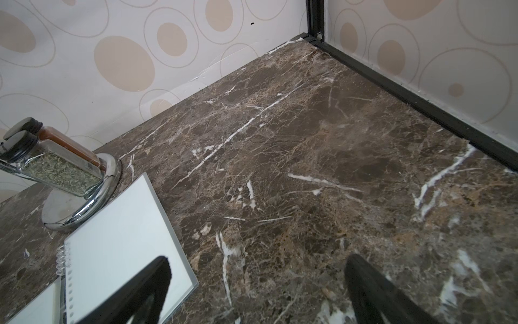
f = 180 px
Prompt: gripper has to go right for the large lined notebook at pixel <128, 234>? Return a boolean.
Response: false

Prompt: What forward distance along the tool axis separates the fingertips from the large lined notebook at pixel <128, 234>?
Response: The axial distance from the jaws to the large lined notebook at pixel <128, 234> is 12.3 cm.

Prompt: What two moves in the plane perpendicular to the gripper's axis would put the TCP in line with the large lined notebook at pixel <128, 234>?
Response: The in-plane displacement from the gripper axis to the large lined notebook at pixel <128, 234> amounts to 18.5 cm to the left and 11.4 cm down.

